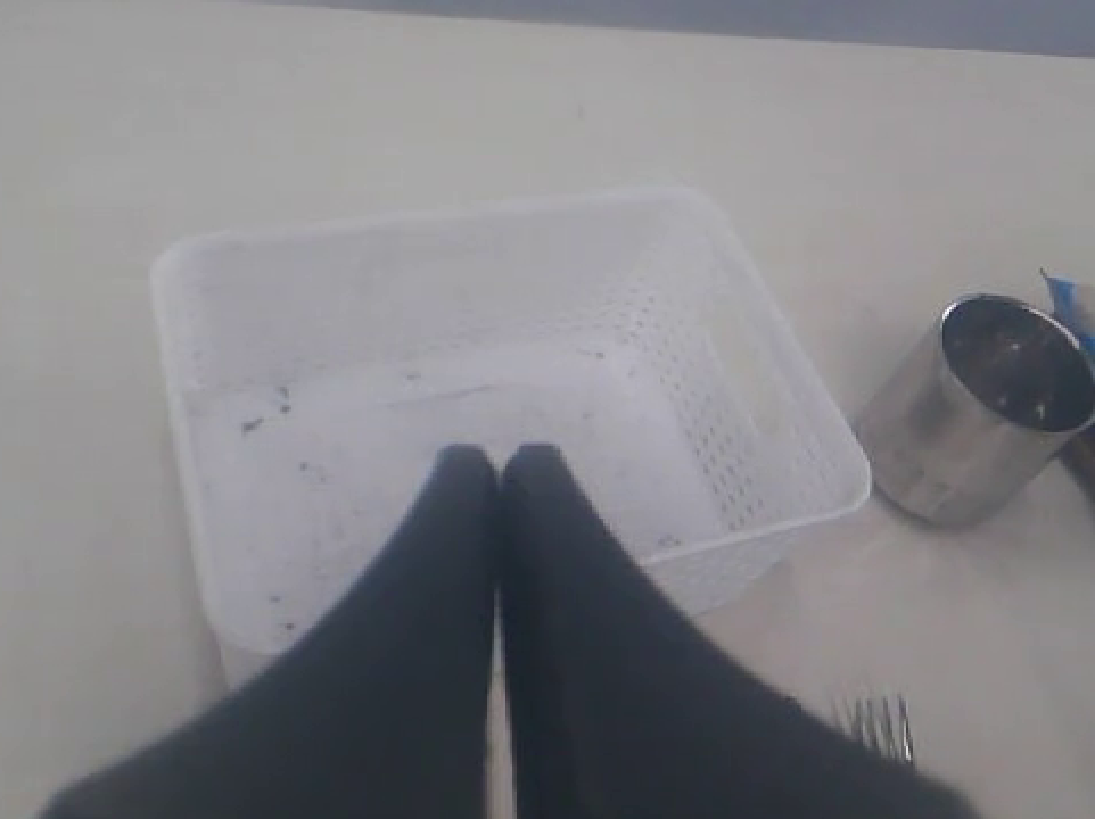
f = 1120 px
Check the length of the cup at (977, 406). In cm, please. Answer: Around 10.1 cm.
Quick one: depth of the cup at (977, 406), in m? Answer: Around 0.429 m.
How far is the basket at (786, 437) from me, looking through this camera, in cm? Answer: Around 42.4 cm.
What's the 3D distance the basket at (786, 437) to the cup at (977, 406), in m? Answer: Around 0.074 m.
